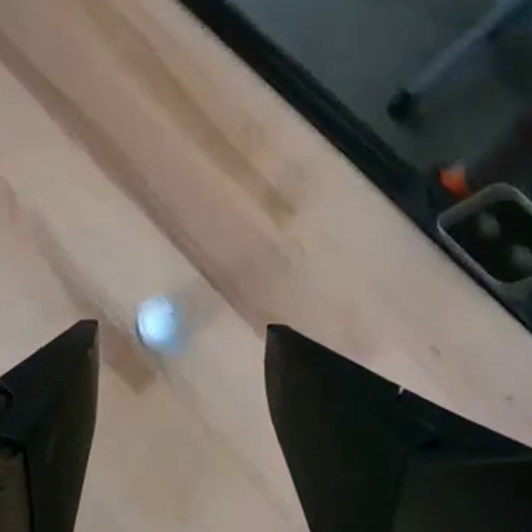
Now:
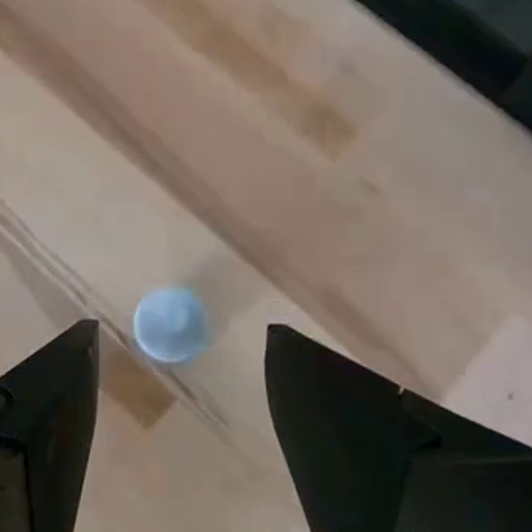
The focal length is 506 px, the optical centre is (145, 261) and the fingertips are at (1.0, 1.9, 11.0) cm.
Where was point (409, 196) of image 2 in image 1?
[328, 257]
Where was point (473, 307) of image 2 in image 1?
[363, 333]
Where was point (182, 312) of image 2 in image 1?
[168, 317]
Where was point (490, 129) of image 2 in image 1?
[386, 219]
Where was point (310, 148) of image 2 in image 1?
[265, 219]
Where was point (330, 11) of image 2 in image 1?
[289, 128]
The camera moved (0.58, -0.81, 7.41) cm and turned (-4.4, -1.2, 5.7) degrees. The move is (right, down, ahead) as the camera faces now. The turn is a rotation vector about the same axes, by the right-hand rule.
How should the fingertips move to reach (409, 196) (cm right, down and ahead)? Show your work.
Same point in image 1: (328, 257)
Lens distortion: small
Corrected for the turn = (328, 257) rotated by (4.4, 1.2, -5.7) degrees = (338, 199)
Parallax in x = 338 - 409 = -71 px
Pixels from centre = 338 - 145 = 193 px
Depth = (focal length × move right - pixels from centre × move ahead) / parallax = (506 × 0.58 - 193 × 7.41) / (-71) = (293.48 - 1430.13) / (-71) = -1136.65 / (-71) = 16.0 cm
Right of the camera = (x - centre x) × depth / focal length = (409 - 145) × 16.0 / 506 = 8.3 cm
Down from the camera = (y - centre y) × depth / focal length = (196 - 261) × 16.0 / 506 = -2.1 cm
Offset = (right, down, depth) - fingertips = (8.3, -2.1, 16.0) - (1.0, 1.9, 11.0) = (7.3, -4.0, 5.0) cm
If I closed now, would that point be between the fingertips? no
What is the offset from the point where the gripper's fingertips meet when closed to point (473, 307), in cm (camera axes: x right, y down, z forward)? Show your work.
Same point in image 1: (363, 333)
Lens distortion: small
Corrected for the turn = (363, 333) rotated by (4.4, 1.2, -5.7) degrees = (378, 272)
Parallax in x = 378 - 473 = -95 px
Pixels from centre = 378 - 145 = 233 px
Depth = (focal length × move right - pixels from centre × move ahead) / parallax = (506 × 0.58 - 233 × 7.41) / (-95) = (293.48 - 1726.53) / (-95) = -1433.05 / (-95) = 15.1 cm
Right of the camera = (x - centre x) × depth / focal length = (473 - 145) × 15.1 / 506 = 9.8 cm
Down from the camera = (y - centre y) × depth / focal length = (307 - 261) × 15.1 / 506 = 1.4 cm
Offset = (right, down, depth) - fingertips = (9.8, 1.4, 15.1) - (1.0, 1.9, 11.0) = (8.8, -0.5, 4.1) cm
If I closed now, would that point be between the fingertips? no
